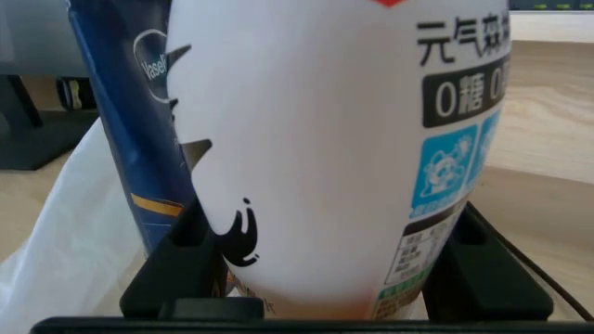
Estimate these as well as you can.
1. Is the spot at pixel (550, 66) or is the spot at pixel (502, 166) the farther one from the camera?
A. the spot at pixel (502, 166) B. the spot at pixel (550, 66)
A
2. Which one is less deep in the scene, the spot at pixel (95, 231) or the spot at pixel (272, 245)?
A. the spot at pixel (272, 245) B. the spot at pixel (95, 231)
A
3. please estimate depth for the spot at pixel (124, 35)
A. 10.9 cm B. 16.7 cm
A
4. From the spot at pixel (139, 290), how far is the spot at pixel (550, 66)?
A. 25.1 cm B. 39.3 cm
B
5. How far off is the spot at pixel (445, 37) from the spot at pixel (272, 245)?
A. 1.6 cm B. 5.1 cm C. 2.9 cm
B
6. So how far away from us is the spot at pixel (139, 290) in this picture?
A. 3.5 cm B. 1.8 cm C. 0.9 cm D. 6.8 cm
D
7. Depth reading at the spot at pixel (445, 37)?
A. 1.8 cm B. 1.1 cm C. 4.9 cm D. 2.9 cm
C
